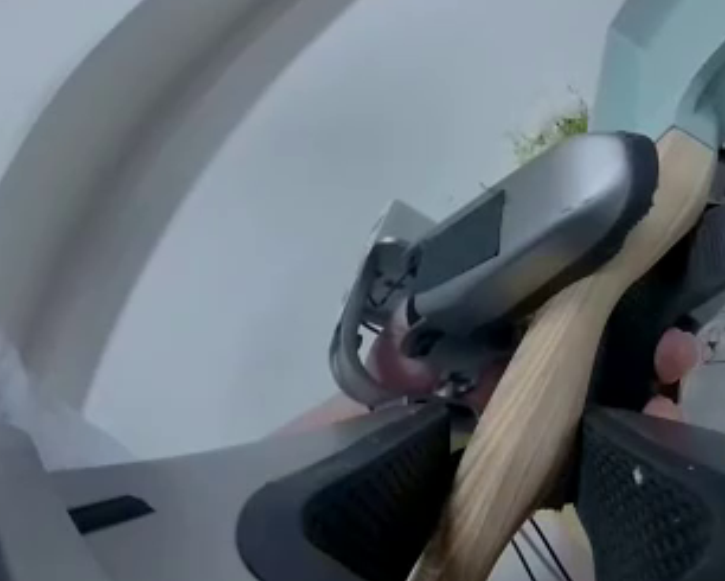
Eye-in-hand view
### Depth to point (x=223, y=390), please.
45.6 cm or so.

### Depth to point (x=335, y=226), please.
46.9 cm or so.

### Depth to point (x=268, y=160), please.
49.9 cm or so.

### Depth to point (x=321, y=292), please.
45.7 cm or so.

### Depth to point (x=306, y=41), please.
53.3 cm or so.

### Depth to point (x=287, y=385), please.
44.5 cm or so.

